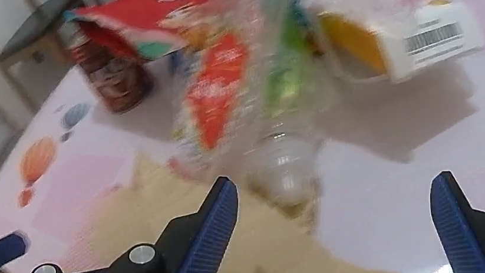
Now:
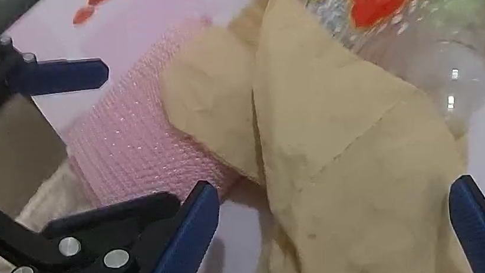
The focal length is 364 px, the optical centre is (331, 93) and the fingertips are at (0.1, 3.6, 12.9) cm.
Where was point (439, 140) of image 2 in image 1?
[276, 221]
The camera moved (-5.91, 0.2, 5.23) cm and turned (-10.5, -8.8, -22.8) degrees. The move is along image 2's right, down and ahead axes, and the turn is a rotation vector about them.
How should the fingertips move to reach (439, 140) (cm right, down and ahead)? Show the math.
In image 1: (276, 221)
Lens distortion: too large to triangulate
Estimated depth ≈ 12.5 cm
Right of the camera ≈ 3.9 cm
Down from the camera ≈ 1.7 cm
From the fingertips = (right, down, depth) - fingertips = (3.9, 1.7, 12.5) - (0.1, 3.6, 12.9) = (3.8, -1.9, -0.4) cm
Is that point where the fingertips would close? no
